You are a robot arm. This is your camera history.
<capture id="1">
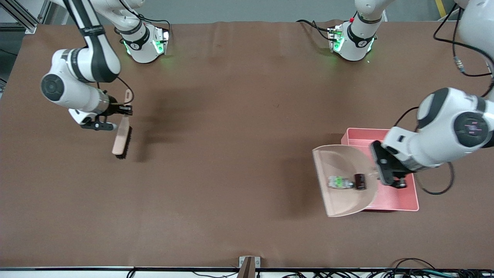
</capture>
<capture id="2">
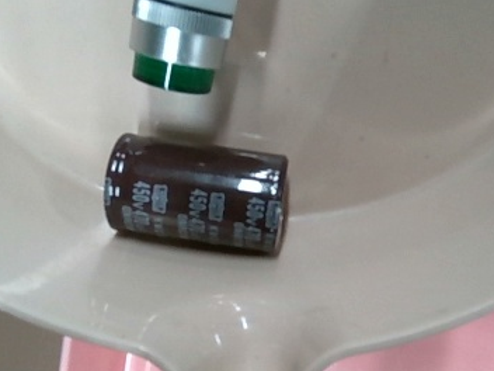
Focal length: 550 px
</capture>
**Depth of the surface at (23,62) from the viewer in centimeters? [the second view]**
16.9 centimetres

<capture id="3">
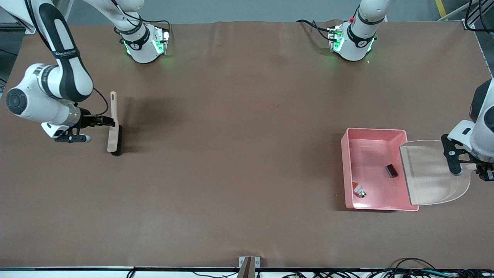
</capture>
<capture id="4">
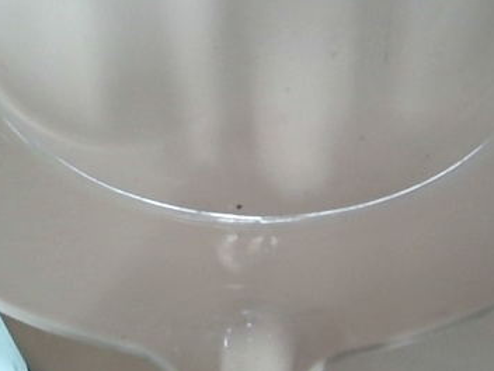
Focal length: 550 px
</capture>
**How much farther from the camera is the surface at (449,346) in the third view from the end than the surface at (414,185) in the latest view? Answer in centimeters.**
20.2 centimetres

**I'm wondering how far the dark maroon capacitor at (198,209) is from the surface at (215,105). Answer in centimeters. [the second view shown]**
3.4 centimetres

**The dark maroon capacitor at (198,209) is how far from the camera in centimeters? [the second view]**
15.7 centimetres

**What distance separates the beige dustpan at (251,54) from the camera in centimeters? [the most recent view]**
16.7 centimetres

